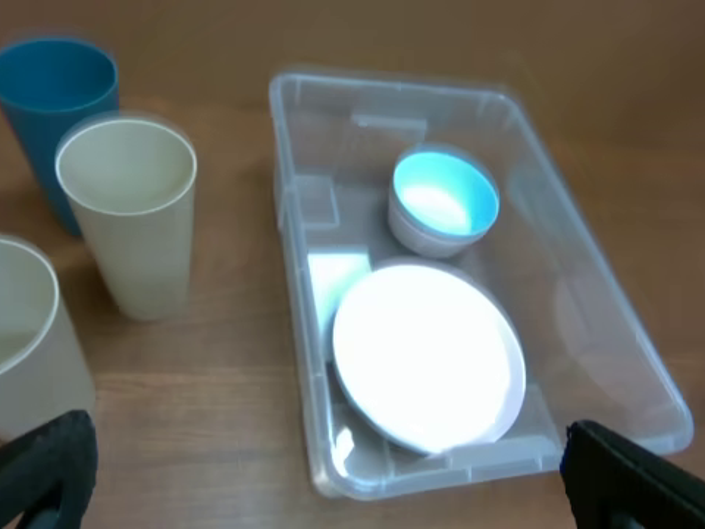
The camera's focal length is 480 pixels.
Q: what is distance of point column 566, row 181 to the camera
[millimetres] Leave out the unit.
A: 700
Q: camera to point column 627, row 152 distance pls
[millimetres] Leave out the unit.
A: 779
Q: Is point column 404, row 196 less than 300 mm away from where the picture was taken?
A: no
Q: I need to know which of point column 428, row 328 and point column 434, row 140 is farther from the camera.
A: point column 434, row 140
